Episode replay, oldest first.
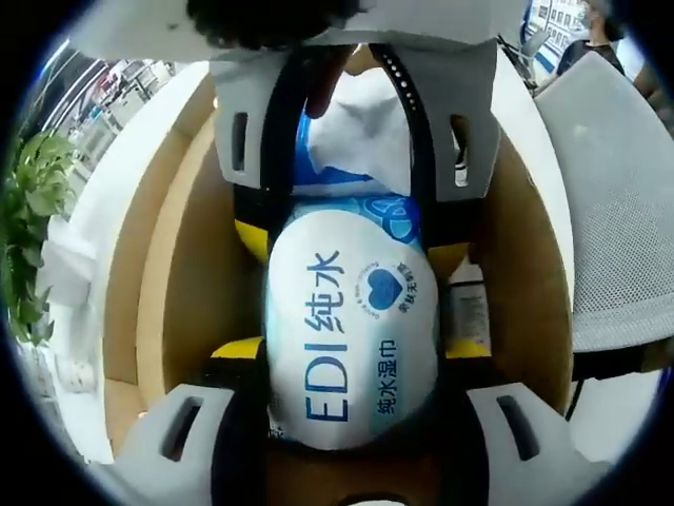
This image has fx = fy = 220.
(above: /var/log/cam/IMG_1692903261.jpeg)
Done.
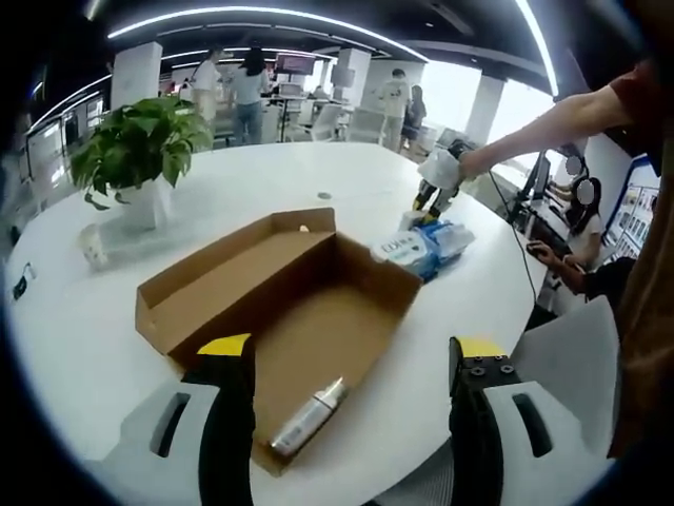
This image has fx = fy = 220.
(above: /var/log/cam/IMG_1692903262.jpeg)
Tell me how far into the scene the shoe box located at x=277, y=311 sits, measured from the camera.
Seen from the camera, the shoe box located at x=277, y=311 lies at a depth of 298 millimeters.

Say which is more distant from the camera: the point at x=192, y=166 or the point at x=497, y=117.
For the point at x=192, y=166 versus the point at x=497, y=117, the deeper object is the point at x=497, y=117.

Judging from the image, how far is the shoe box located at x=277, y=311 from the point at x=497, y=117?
From the shoe box located at x=277, y=311 to the point at x=497, y=117 it is 5601 millimeters.

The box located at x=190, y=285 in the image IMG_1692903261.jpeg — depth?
The scene depth at the box located at x=190, y=285 in the image IMG_1692903261.jpeg is 76 millimeters.

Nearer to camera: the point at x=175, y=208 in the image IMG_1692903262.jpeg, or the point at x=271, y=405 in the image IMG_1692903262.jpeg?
Of the point at x=175, y=208 in the image IMG_1692903262.jpeg and the point at x=271, y=405 in the image IMG_1692903262.jpeg, the shallower in depth is the point at x=271, y=405 in the image IMG_1692903262.jpeg.

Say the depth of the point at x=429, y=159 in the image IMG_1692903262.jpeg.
The depth of the point at x=429, y=159 in the image IMG_1692903262.jpeg is 390 millimeters.

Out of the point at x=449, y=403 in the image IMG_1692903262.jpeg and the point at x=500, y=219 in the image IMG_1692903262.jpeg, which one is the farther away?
Between the point at x=500, y=219 in the image IMG_1692903262.jpeg and the point at x=449, y=403 in the image IMG_1692903262.jpeg, the one that lies farther from the camera is the point at x=500, y=219 in the image IMG_1692903262.jpeg.

